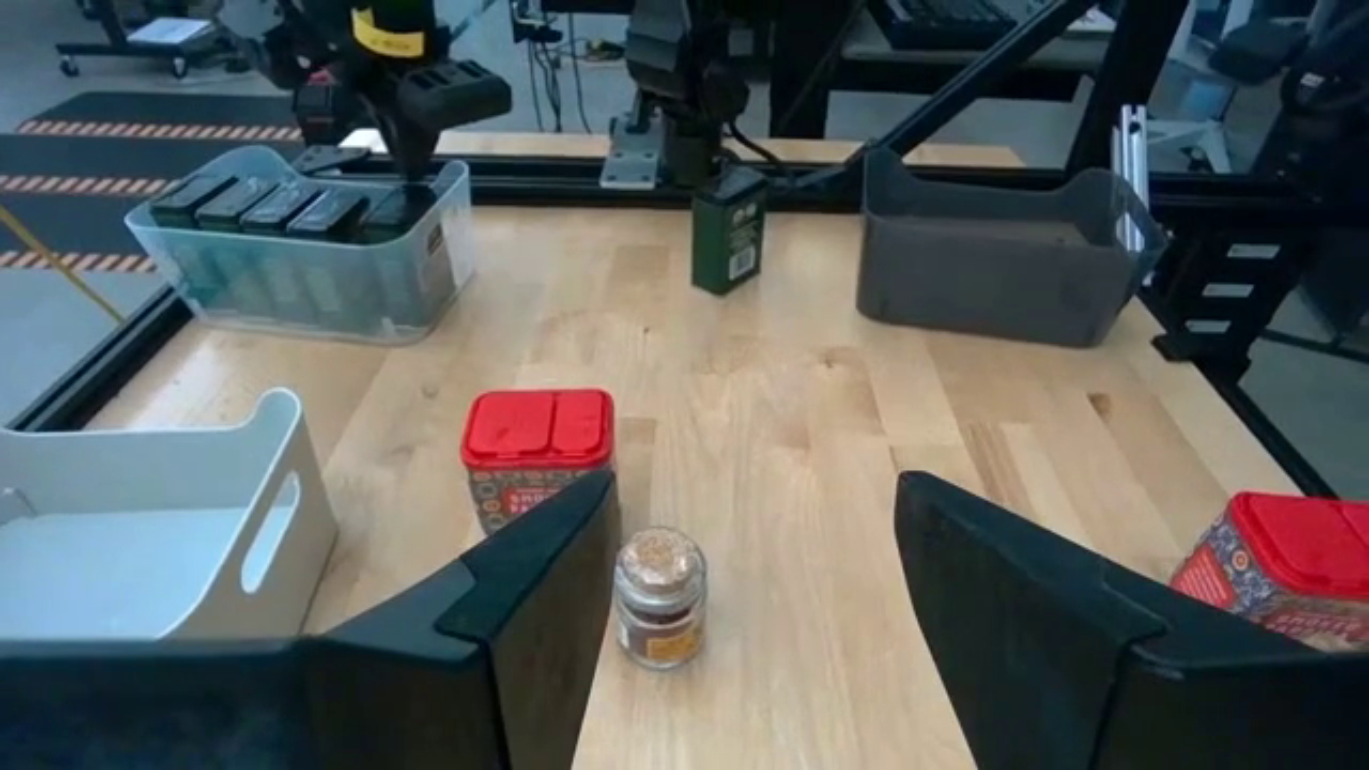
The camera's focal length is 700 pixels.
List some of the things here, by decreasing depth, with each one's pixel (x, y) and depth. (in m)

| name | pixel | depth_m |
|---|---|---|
| dark green box | [242, 287] | 0.458 |
| dark gray plastic bin | [1059, 266] | 0.455 |
| dark green box | [409, 283] | 0.454 |
| clear plastic bin | [394, 291] | 0.450 |
| white plastic bin | [221, 533] | 0.353 |
| red lidded spice container | [518, 448] | 0.296 |
| small glass spice jar | [659, 587] | 0.274 |
| red lidded spice container | [1297, 567] | 0.257 |

